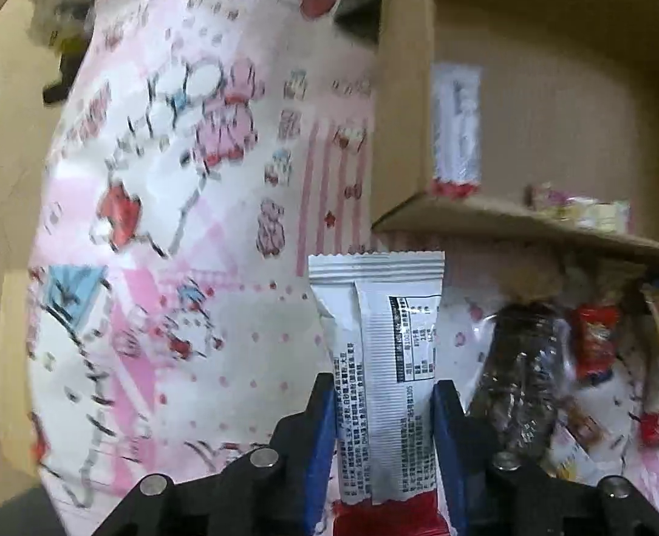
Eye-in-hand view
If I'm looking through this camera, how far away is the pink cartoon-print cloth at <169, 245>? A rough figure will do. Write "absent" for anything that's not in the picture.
The pink cartoon-print cloth at <169, 245> sits about 18 cm away.
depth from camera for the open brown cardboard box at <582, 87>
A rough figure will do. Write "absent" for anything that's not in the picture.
The depth is 21 cm.
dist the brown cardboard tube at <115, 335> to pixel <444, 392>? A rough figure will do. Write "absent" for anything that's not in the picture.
absent
